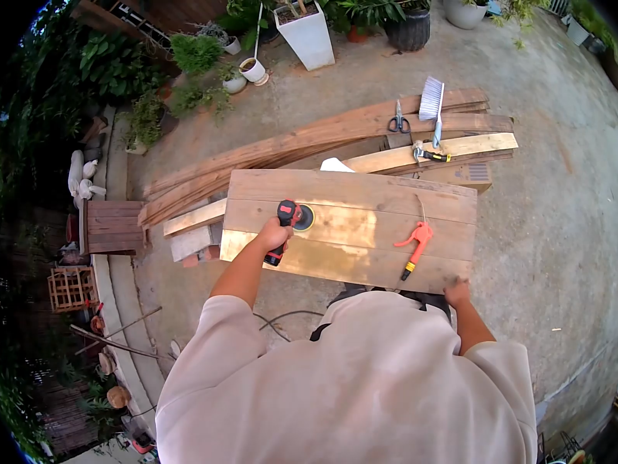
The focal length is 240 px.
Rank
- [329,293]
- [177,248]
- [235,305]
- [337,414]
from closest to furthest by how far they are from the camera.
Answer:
[337,414]
[235,305]
[177,248]
[329,293]

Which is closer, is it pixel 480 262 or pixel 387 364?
pixel 387 364

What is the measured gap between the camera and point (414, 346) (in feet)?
0.937

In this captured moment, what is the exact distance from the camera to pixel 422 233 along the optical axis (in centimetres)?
67.4

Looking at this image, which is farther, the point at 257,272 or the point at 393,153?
the point at 393,153

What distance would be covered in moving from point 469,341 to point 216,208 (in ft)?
3.915

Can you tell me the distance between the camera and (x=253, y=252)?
1.754 feet

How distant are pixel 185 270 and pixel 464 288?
206.0cm

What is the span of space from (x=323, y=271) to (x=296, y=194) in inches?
11.23

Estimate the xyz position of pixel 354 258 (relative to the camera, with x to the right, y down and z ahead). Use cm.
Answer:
(14.7, 8.7, 76.0)

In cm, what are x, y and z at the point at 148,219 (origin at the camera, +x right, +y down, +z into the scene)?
(-96.5, -8.8, 119.5)

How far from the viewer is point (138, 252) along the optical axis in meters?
2.259

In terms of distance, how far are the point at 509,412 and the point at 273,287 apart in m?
1.589

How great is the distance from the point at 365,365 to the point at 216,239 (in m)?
1.139

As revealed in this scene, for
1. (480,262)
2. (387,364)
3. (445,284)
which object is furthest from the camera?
(480,262)

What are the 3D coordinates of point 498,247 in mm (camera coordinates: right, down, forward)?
(1122, 79, 1084)

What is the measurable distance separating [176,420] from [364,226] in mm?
708

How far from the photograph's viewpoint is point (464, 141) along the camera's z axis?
780 mm

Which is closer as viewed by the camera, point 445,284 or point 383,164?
point 445,284

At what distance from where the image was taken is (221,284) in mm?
464

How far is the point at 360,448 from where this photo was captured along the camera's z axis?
0.146 metres

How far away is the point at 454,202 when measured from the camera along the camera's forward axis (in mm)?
661

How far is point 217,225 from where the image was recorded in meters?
1.301
